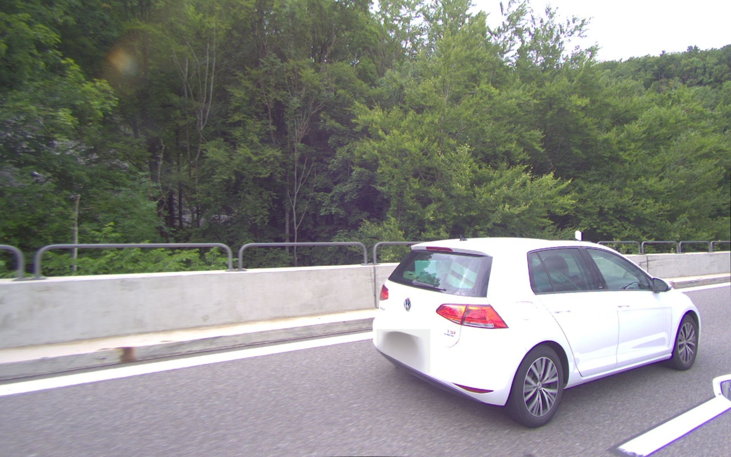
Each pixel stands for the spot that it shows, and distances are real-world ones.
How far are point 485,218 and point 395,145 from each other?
12.1 feet

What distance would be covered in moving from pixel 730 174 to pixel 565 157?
12.7 meters

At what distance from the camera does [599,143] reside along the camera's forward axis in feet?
60.9

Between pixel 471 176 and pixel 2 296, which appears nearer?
pixel 2 296

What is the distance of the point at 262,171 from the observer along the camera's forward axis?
1561 cm

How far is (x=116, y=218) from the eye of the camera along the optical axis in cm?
1284

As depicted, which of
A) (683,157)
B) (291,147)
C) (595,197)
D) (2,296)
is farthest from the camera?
(683,157)

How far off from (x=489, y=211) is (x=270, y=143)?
421 inches

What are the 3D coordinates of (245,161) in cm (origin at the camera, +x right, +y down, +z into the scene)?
(-520, -282, 1584)

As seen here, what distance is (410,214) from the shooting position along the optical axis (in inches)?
578

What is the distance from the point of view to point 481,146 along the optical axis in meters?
14.1

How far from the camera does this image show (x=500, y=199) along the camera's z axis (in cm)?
1231

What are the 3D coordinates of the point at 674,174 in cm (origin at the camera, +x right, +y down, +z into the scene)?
(1467, -262, 1795)

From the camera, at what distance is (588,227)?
18.6 meters

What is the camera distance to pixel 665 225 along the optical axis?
55.9 feet

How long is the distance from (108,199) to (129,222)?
1.50 meters

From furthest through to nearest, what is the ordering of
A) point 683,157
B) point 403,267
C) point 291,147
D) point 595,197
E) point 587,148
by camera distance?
point 683,157
point 587,148
point 595,197
point 291,147
point 403,267

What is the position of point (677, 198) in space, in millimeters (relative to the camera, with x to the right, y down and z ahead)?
(14678, -1480, 17798)

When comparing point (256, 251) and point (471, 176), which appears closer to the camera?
point (471, 176)

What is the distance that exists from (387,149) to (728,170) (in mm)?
23250

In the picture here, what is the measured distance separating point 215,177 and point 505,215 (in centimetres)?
1336

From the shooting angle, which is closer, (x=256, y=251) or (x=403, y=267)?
(x=403, y=267)

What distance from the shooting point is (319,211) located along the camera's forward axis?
19030 millimetres
